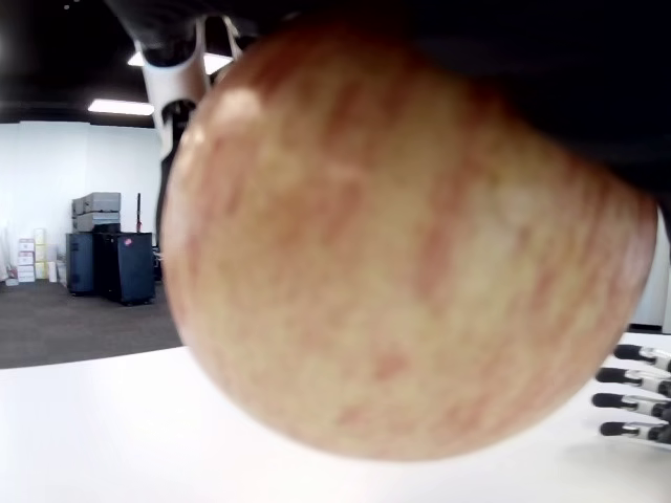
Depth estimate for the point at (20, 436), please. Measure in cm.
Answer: 27.6 cm
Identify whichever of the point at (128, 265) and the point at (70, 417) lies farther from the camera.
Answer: the point at (128, 265)
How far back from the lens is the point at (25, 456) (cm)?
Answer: 24.9 cm
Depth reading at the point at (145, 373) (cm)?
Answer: 48.2 cm
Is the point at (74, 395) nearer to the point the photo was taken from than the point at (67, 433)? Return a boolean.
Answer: false
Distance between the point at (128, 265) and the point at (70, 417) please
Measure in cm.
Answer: 398.8 cm
